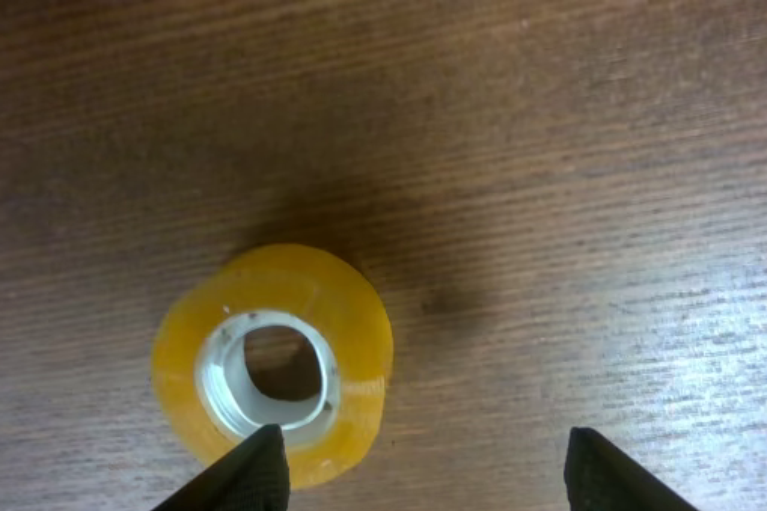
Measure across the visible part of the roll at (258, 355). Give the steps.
Physical size ≈ 5.2 cm
Endpoints: (160, 328), (383, 390)
Size in the image = √((383 − 160)² + (390 − 328)²) = 231 px
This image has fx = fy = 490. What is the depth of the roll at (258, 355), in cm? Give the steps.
Distance from the camera = focal length × physical size ÷ size in the image = 490 × 5.2 ÷ 231 = 11.0 cm
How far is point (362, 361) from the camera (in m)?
0.11
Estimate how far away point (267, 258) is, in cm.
11.1
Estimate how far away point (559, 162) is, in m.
0.11
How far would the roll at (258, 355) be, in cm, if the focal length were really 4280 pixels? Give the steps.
Distance from the camera = focal length × physical size ÷ size in the image = 4280 × 5.2 ÷ 231 = 96.3 cm
